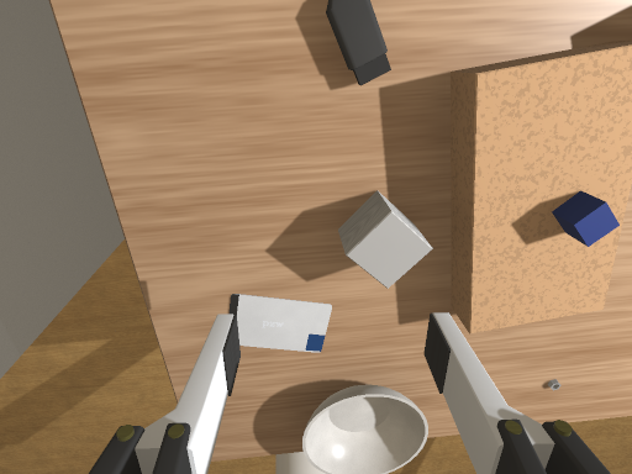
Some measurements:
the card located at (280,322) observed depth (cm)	32.1
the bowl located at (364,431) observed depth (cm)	38.5
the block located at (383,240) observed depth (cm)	24.5
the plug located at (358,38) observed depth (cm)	21.7
